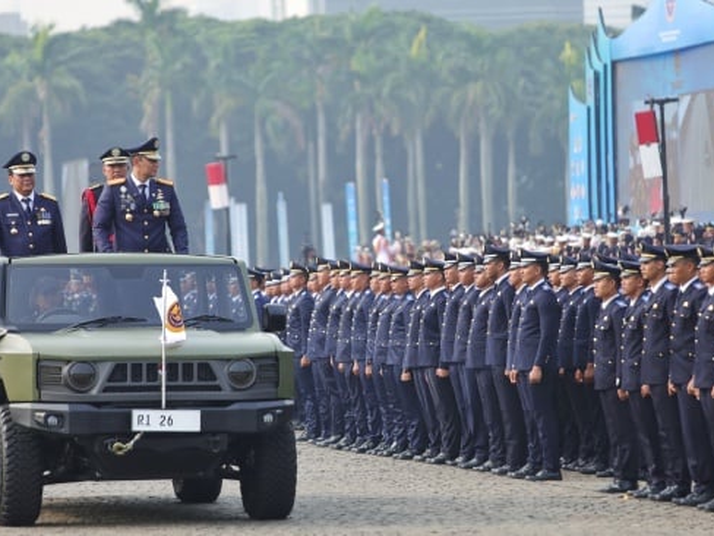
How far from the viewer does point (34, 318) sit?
15551mm

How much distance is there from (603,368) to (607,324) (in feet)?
1.14

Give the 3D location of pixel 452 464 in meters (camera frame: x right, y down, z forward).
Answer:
(0.88, 1.80, 21.10)

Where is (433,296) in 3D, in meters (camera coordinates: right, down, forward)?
(0.72, 0.27, 21.57)

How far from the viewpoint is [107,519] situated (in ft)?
52.3

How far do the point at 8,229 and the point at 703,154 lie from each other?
32.8m

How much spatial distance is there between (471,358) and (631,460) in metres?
3.01

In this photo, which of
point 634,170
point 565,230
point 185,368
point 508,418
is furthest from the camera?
point 634,170

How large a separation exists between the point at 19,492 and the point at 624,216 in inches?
1428

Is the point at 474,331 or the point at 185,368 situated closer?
the point at 185,368

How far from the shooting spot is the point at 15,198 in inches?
706

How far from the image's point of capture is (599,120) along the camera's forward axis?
55.0 meters

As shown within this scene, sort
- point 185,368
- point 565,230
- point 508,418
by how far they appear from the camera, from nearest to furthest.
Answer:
point 185,368
point 508,418
point 565,230

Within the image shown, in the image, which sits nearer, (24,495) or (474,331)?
(24,495)

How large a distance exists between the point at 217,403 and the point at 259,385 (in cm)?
31

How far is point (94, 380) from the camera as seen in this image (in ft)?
48.1

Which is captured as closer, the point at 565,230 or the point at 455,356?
the point at 455,356

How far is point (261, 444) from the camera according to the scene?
15.3 meters

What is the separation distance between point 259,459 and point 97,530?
1169 mm

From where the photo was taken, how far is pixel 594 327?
62.3 feet

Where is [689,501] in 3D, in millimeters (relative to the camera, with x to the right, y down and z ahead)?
(2391, 1676, 16565)

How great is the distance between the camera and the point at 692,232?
34.7 meters

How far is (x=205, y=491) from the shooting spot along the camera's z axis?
56.5 ft
